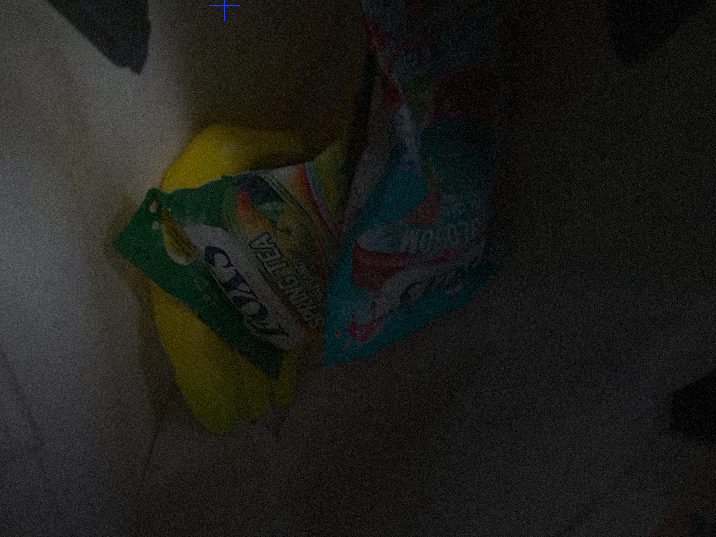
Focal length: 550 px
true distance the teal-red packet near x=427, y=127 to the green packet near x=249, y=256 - 0.10 m
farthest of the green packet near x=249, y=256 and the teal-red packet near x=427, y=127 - the green packet
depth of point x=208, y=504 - 0.24 m
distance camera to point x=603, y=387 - 0.22 m
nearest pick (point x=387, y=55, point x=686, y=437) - point x=686, y=437
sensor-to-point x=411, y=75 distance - 0.23 m
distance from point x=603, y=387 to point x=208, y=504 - 0.18 m
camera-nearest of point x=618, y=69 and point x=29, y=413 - point x=29, y=413
